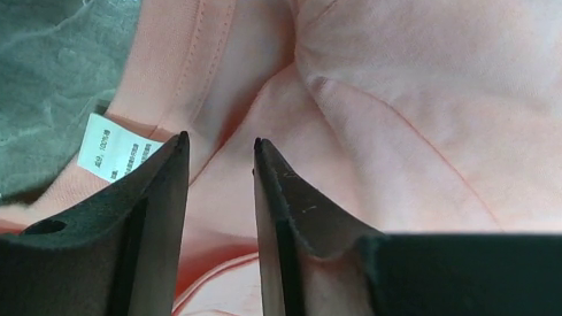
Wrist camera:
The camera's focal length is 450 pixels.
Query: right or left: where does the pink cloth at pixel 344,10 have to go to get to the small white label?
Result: left
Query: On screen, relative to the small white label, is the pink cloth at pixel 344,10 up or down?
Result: up
